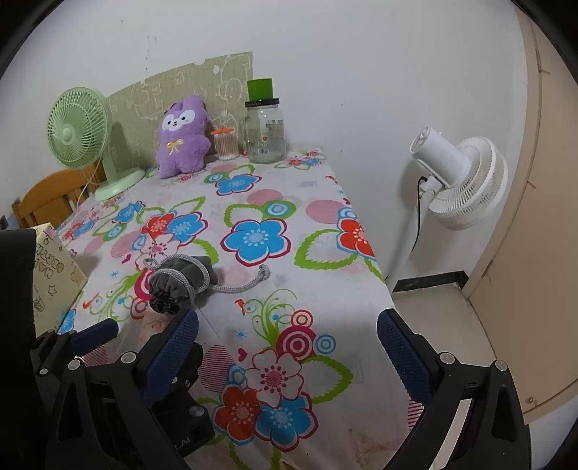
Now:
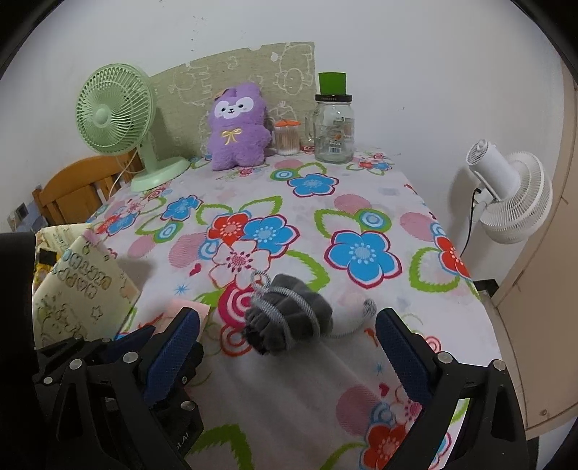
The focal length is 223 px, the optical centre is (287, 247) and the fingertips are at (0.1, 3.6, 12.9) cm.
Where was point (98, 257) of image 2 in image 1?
[54, 247]
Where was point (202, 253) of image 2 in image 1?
[134, 246]
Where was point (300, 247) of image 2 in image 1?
[204, 236]
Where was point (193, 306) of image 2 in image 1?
[119, 285]
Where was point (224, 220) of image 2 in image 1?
[155, 220]
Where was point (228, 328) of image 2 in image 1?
[137, 299]
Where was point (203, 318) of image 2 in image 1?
[123, 293]
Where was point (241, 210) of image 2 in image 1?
[171, 210]
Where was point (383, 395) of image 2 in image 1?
[241, 359]
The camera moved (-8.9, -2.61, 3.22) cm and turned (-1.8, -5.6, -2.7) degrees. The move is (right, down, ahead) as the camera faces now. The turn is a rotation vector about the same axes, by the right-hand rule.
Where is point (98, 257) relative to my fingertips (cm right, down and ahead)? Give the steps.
Match in image 1: (54, 247)
Lens distortion: too large to triangulate
Depth by eye ≈ 14.5 cm
Right of the camera ≈ -16.8 cm
Down from the camera ≈ 0.8 cm
Offset = (right, down, depth) − fingertips = (-16.8, 0.8, 14.5) − (0.1, 3.6, 12.9) = (-16.9, -2.8, 1.6) cm
Would closing now pinch that exact spot? no
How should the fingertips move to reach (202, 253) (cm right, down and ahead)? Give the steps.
Match in image 1: (134, 246)
Lens distortion: too large to triangulate
Depth by eye ≈ 24.4 cm
Right of the camera ≈ -9.8 cm
Down from the camera ≈ 0.6 cm
Offset = (right, down, depth) − fingertips = (-9.8, 0.6, 24.4) − (0.1, 3.6, 12.9) = (-9.9, -3.0, 11.5) cm
Would closing now pinch that exact spot? no
